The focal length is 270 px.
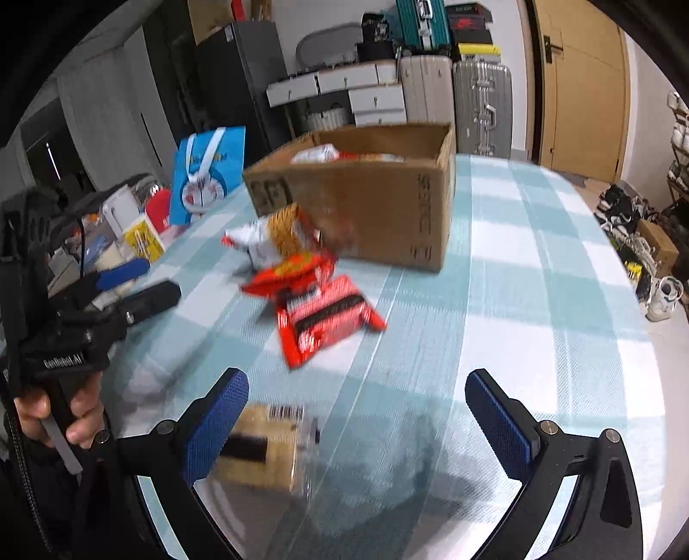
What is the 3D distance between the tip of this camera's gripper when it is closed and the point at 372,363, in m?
0.065

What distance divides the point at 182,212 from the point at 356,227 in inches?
25.96

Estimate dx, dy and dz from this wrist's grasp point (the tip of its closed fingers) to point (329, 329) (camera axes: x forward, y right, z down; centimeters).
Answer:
(6.5, -2.1, -1.4)

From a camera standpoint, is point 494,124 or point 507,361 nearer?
point 507,361

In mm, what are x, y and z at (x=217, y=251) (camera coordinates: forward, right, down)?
(357, -210, -71)

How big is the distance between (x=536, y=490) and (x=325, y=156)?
0.334 metres

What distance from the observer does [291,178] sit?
22.4 cm

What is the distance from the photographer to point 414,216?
0.677 feet

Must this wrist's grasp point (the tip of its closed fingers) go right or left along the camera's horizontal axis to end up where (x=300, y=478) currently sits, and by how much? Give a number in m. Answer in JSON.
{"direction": "left", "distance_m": 0.036}

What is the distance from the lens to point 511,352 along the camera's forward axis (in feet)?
0.578

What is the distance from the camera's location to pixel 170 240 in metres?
0.679

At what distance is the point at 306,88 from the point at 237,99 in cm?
71.9

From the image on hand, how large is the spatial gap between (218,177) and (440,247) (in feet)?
2.100

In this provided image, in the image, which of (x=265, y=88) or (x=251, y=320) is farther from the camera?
(x=265, y=88)

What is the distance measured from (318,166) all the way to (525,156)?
2.772m

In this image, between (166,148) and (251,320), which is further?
(166,148)

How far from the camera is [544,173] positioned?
1.316 feet

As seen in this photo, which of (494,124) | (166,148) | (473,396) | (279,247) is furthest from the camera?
(166,148)

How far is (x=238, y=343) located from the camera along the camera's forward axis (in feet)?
0.746

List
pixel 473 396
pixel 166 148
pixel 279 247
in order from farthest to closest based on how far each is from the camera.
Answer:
pixel 166 148 > pixel 279 247 > pixel 473 396

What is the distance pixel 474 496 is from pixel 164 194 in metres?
1.067

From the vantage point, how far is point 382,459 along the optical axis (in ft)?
0.467

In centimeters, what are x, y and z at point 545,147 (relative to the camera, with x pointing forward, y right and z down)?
(169.9, 176.7, -140.9)

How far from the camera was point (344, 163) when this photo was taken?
7.70 inches

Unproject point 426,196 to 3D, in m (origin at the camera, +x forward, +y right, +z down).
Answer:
(0.187, 0.053, -0.078)

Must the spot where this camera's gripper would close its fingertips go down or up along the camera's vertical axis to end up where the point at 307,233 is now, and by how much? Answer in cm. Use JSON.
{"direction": "up", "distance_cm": 9.3}

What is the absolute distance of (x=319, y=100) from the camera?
76.30 inches
